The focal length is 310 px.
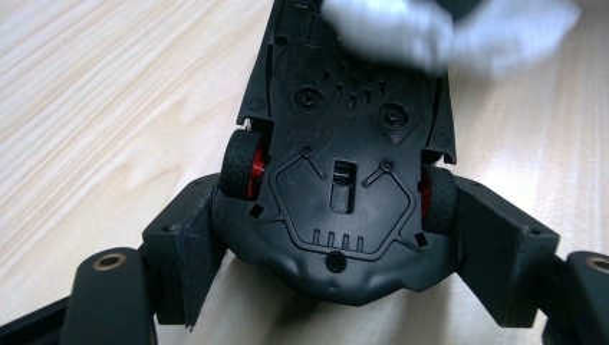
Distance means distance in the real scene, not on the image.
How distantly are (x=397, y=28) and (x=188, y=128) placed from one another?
0.309 ft

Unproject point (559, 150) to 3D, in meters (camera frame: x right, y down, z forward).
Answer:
(0.102, -0.009, 0.123)

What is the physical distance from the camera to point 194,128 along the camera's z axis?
0.449 ft

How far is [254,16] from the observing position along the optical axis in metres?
0.17

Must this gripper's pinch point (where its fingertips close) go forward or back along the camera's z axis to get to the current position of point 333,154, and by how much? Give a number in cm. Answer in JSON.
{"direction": "back", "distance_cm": 3.1}

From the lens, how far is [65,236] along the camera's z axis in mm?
115

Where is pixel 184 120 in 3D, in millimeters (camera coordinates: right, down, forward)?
(-53, -23, 139)

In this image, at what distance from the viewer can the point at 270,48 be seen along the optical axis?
0.303ft

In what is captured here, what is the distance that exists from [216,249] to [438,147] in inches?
2.57

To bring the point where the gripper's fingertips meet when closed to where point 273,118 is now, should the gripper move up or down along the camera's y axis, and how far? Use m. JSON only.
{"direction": "up", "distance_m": 0.021}

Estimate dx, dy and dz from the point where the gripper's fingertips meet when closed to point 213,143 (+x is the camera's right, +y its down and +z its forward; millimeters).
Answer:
(-49, -19, 20)

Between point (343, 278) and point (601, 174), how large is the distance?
116mm

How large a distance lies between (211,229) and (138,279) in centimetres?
2.5

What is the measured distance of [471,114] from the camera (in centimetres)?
13.4

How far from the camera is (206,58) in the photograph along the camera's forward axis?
159 millimetres

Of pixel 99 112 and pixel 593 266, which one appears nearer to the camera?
pixel 593 266

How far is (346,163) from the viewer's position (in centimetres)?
8.1

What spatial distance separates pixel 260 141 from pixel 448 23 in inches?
2.38

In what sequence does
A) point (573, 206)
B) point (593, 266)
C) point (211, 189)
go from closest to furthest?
point (593, 266) → point (211, 189) → point (573, 206)

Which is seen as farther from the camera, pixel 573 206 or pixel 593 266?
pixel 573 206

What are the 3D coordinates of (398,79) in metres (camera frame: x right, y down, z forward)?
(0.028, -0.027, 0.091)

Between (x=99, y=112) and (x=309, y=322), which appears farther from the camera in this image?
(x=99, y=112)

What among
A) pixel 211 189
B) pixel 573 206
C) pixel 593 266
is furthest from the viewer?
pixel 573 206

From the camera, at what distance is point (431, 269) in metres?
0.07

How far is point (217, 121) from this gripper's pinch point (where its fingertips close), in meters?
0.06

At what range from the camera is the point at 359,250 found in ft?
0.24
